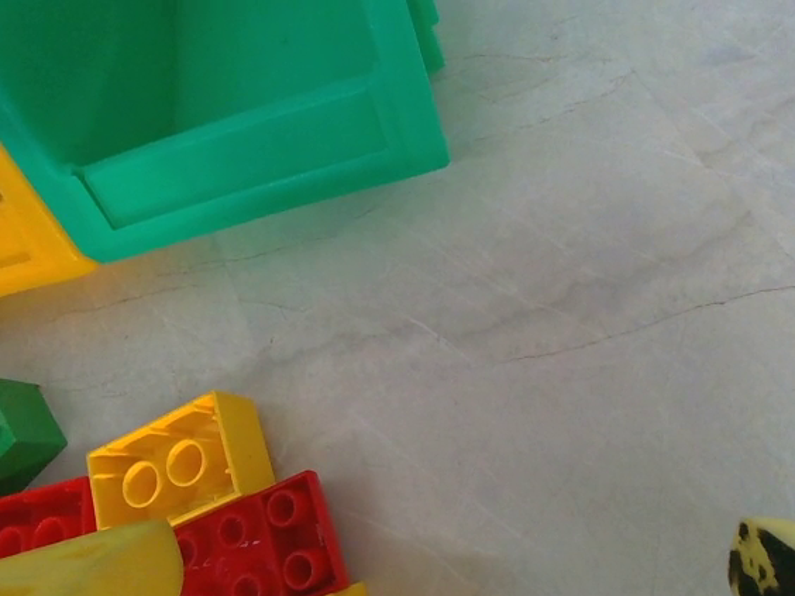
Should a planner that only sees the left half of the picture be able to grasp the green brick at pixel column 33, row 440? yes
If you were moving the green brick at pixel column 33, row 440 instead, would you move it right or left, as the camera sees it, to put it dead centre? right
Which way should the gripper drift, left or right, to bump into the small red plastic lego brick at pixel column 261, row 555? left
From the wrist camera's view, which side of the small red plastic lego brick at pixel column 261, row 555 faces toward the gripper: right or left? right
